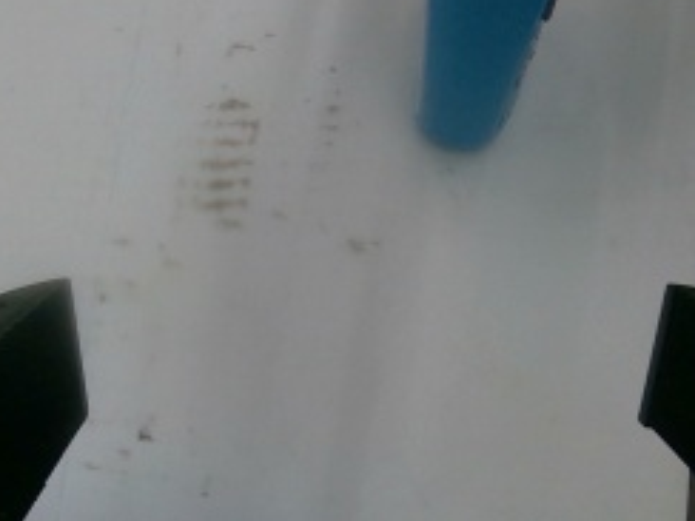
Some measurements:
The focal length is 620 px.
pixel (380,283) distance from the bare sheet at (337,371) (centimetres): 4.8
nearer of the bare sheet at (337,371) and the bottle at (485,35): bottle
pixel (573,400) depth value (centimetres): 29.3
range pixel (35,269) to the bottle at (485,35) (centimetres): 25.4
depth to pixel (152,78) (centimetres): 34.0
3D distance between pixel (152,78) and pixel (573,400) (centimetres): 27.4
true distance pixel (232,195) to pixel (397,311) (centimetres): 10.5
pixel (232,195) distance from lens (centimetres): 32.4
